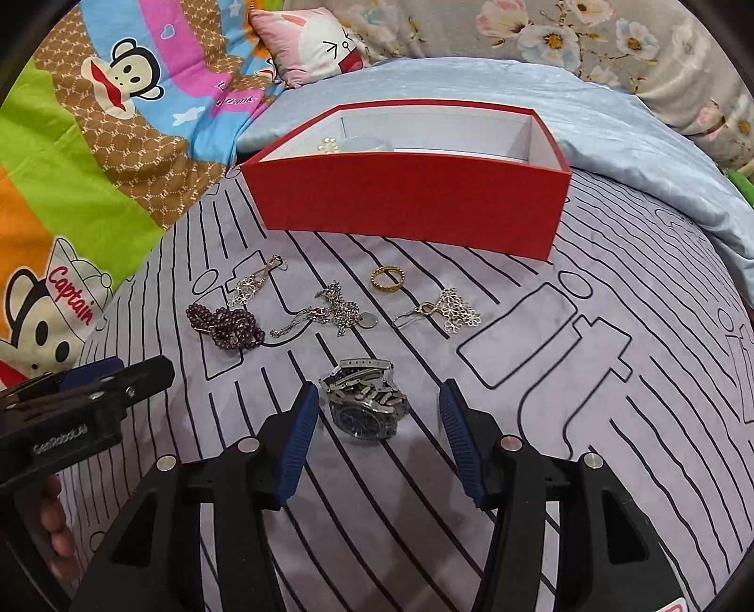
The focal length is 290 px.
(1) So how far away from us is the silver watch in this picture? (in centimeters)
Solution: 12.3cm
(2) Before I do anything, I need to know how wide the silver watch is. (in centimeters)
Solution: 3.3cm
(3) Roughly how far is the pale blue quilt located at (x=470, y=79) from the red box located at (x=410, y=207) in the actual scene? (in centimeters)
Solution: 60.8cm
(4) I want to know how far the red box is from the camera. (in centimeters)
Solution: 17.6cm
